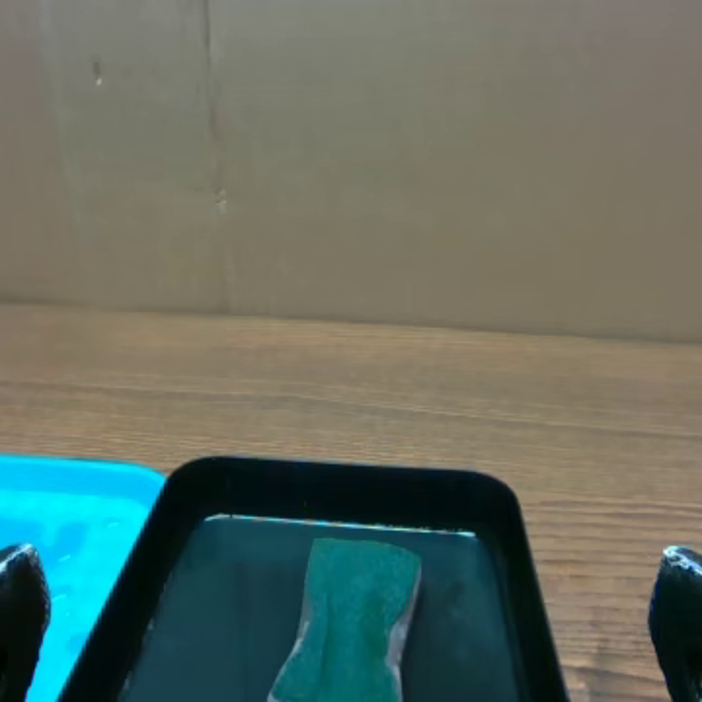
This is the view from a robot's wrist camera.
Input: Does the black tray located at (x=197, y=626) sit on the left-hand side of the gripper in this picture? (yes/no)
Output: yes
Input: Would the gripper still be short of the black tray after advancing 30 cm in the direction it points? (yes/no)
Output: no
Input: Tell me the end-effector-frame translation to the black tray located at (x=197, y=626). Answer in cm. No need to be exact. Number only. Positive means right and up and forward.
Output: [-7, -17, 14]
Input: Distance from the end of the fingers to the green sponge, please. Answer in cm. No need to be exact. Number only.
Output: 21
